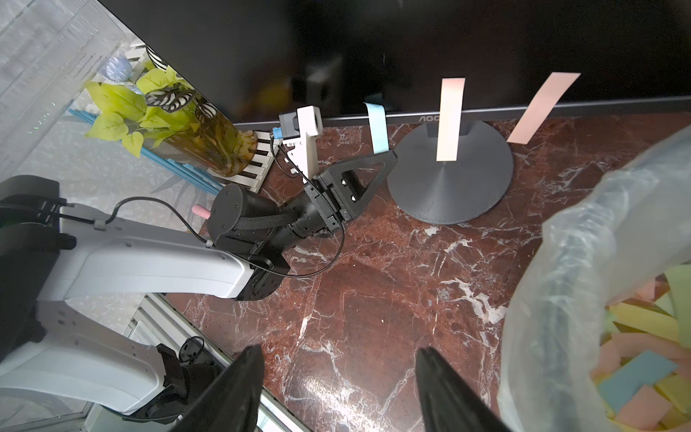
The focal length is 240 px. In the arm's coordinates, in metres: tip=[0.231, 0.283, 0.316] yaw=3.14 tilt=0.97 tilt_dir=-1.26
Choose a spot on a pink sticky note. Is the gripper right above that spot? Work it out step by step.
Pink sticky note: at (560, 80)
Where the gripper would land: (427, 344)
Error right in the image ≈ 0.154 m
Error up in the image ≈ 0.187 m
Image right, in the arm's axes = (cos(yaw), sin(yaw)) = (cos(3.14), sin(3.14)) = (-1.000, 0.002)
Image up, in the arm's axes = (-sin(yaw), cos(yaw)) = (-0.002, -1.000)
Move = error right × image right + error up × image up = 0.154 × (-1.000, 0.002) + 0.187 × (-0.002, -1.000) = (-0.154, -0.187) m
Target = tip + move = (0.231, 0.283) + (-0.154, -0.187) = (0.077, 0.096) m
Distance to move = √((-0.154)² + (-0.187)²) = 0.242 m
Lined up (within 0.02 m)? 0.242 ≥ 0.02, so no
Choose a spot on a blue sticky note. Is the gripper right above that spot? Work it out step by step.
Blue sticky note: at (375, 110)
Where the gripper would land: (427, 344)
Error right in the image ≈ -0.002 m
Error up in the image ≈ 0.228 m
Image right, in the arm's axes = (cos(yaw), sin(yaw)) = (cos(3.14), sin(3.14)) = (-1.000, 0.002)
Image up, in the arm's axes = (-sin(yaw), cos(yaw)) = (-0.002, -1.000)
Move = error right × image right + error up × image up = -0.002 × (-1.000, 0.002) + 0.228 × (-0.002, -1.000) = (0.002, -0.228) m
Target = tip + move = (0.231, 0.283) + (0.002, -0.228) = (0.233, 0.055) m
Distance to move = √(0.002² + (-0.228)²) = 0.228 m
Lined up (within 0.02 m)? 0.228 ≥ 0.02, so no
